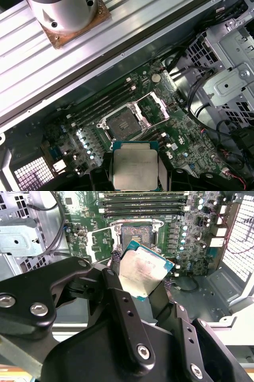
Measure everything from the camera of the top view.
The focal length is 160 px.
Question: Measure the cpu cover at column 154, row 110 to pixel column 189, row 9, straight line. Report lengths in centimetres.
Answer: 20.2 centimetres

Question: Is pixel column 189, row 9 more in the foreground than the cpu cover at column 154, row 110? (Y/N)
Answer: Y

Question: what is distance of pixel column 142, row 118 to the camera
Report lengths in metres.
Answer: 0.331 metres

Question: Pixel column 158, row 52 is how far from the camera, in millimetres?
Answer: 331 millimetres

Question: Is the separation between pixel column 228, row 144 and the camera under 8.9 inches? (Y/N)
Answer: N

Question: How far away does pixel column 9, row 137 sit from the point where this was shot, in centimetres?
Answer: 21.4 centimetres

